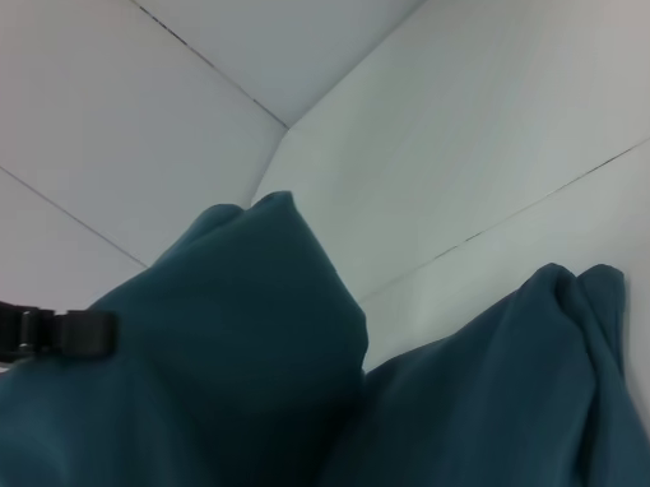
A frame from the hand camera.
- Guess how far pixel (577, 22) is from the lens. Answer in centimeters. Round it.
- around 65 cm
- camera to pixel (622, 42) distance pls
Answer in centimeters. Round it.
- around 56 cm
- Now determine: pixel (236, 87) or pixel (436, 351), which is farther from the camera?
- pixel (236, 87)
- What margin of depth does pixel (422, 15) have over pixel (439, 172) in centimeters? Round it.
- around 41 cm
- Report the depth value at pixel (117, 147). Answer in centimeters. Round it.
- around 115 cm
